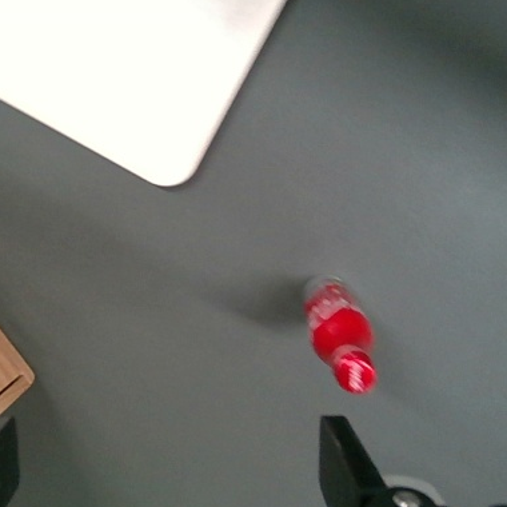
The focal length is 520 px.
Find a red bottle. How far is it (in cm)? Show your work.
Pixel: (339, 324)
Edges: (311, 341), (371, 330)
Span in pixels = √((371 - 311)² + (341 - 330)²) = 61 px
Actual span ≈ 5.0 cm
Depth = focal length × actual span / span in pixels = 520 × 5.0 / 61 = 42.6 cm
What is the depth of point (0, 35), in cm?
53.5
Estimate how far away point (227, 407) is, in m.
0.58
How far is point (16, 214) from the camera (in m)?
0.57
